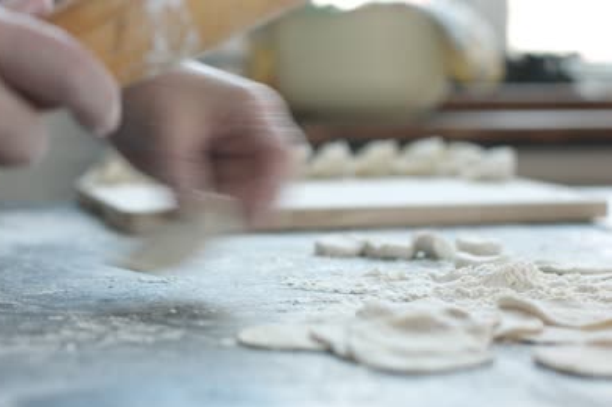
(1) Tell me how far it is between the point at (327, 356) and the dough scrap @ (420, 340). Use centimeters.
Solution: Approximately 4.9 centimeters.
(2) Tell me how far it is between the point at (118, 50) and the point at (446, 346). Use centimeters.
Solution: Approximately 24.0 centimeters.
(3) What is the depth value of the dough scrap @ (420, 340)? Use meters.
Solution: Approximately 0.821 meters.
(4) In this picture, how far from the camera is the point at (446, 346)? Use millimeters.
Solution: Approximately 811 millimeters.
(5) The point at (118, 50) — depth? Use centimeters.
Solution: Approximately 86.4 centimeters.
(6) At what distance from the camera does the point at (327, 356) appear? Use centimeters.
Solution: Approximately 81.9 centimeters.
